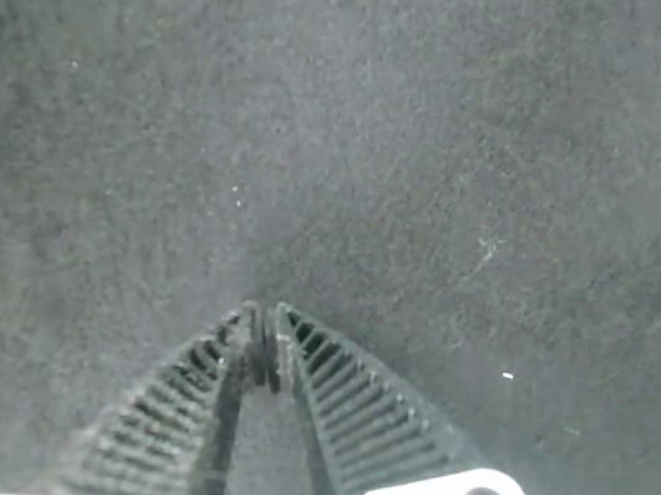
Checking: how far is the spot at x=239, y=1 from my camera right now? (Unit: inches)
Approx. 4.7 inches

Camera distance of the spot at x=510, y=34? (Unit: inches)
Approx. 5.1 inches

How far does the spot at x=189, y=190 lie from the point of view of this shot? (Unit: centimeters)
Approx. 12.2 centimeters

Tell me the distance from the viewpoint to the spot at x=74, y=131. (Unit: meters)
Approx. 0.118 meters

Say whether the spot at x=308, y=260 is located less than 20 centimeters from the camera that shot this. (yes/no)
Yes

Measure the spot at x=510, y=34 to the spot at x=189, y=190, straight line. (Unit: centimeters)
Approx. 7.9 centimeters

